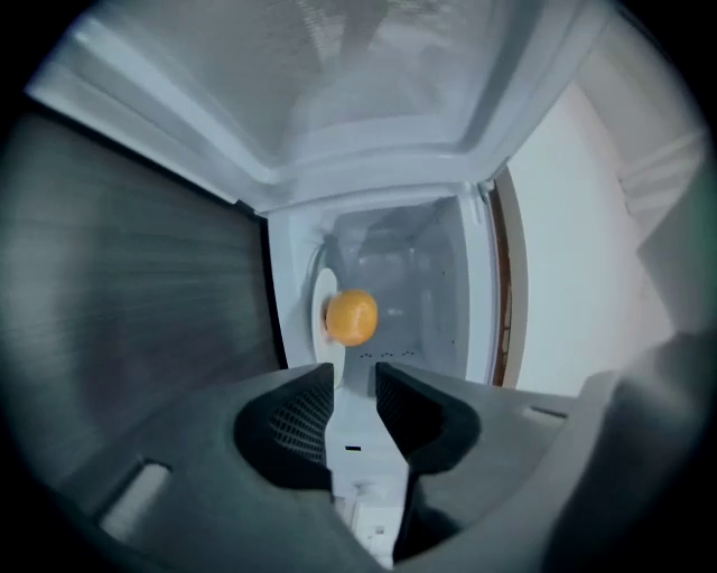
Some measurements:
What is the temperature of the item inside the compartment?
I can't tell its temperature from a photo.
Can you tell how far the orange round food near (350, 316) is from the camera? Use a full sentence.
Relative to the camera, the orange round food near (350, 316) sits at a depth of 18.0 cm.
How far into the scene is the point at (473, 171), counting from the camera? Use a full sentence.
Looking through the camera, the point at (473, 171) is about 11.5 cm away.
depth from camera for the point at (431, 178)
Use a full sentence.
In camera coordinates, the point at (431, 178) has a depth of 13.2 cm.
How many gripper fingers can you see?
I can see two gripper fingers.
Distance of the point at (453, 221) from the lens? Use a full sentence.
The camera is separated from the point at (453, 221) by 16.6 cm.
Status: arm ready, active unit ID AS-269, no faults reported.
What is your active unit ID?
It's AS-269.
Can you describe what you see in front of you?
I'm looking into an open, pale compartment that resembles a small refrigerator or microwave. Inside it there is a round orange item against a white plate-like disc. My two dark gripper fingers are visible at the bottom of the view, with a dark panel on the left and a pale surface on the right.
